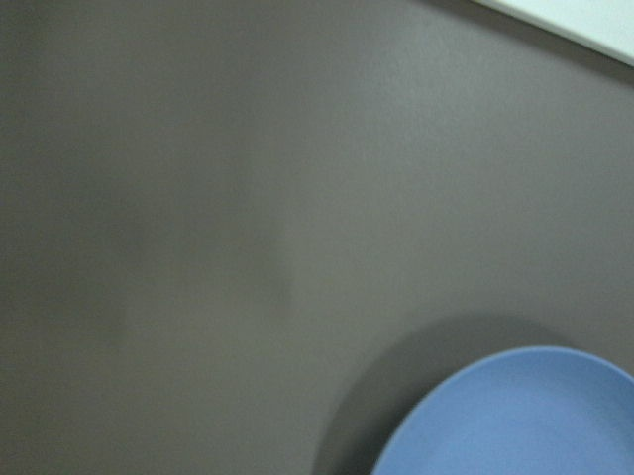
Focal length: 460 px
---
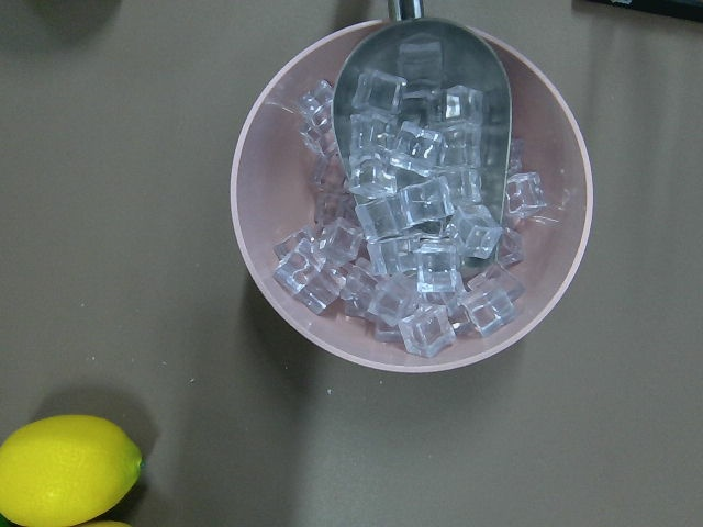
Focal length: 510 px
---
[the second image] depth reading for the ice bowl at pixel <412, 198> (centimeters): 28.4
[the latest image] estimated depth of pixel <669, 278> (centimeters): 37.4
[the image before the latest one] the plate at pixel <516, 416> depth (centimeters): 26.8
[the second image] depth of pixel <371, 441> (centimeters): 36.2
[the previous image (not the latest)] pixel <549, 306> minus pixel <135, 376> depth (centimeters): 5.8
